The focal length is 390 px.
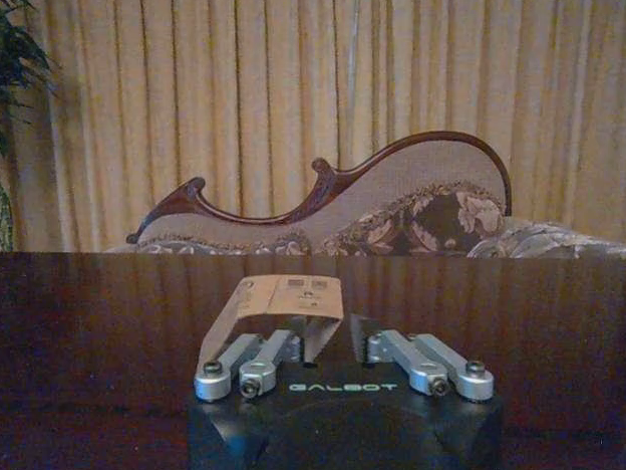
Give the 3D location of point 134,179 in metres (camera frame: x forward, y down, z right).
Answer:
(2.333, -0.333, -1.063)

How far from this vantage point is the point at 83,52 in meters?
2.22

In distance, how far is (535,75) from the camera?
81.90 inches

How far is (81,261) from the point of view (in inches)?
20.40

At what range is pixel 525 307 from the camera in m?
0.35

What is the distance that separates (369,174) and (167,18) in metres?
1.48

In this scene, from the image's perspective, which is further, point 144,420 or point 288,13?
point 288,13

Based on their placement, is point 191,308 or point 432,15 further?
point 432,15

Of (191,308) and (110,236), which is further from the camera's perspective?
(110,236)

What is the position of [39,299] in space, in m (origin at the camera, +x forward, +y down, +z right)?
(0.378, 0.063, -0.267)

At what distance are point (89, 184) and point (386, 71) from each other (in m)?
1.84

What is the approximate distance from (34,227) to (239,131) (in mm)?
1435

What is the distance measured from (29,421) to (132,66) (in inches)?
95.65

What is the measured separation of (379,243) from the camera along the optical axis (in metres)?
1.46

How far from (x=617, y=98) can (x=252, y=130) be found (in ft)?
6.44

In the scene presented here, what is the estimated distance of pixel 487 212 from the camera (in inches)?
55.80

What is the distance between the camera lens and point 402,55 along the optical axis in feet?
6.94

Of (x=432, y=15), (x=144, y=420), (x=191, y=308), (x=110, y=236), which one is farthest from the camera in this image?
(x=110, y=236)

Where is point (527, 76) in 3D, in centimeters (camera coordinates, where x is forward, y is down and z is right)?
(208.4, -84.2, 114.1)

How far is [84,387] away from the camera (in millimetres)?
232

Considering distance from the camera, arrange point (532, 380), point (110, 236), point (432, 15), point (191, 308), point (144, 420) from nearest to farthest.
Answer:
point (144, 420)
point (532, 380)
point (191, 308)
point (432, 15)
point (110, 236)

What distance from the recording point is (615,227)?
7.105 feet

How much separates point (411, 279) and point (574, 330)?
0.16 meters
